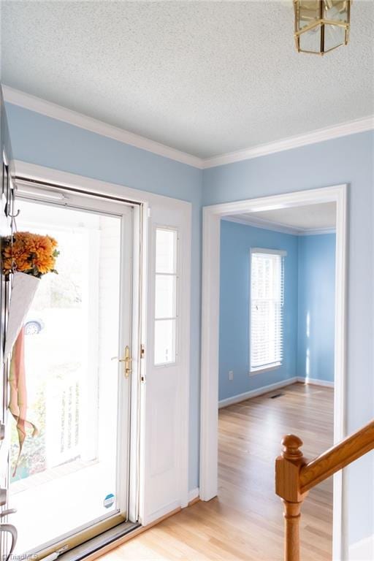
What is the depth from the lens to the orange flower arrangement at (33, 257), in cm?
152.6
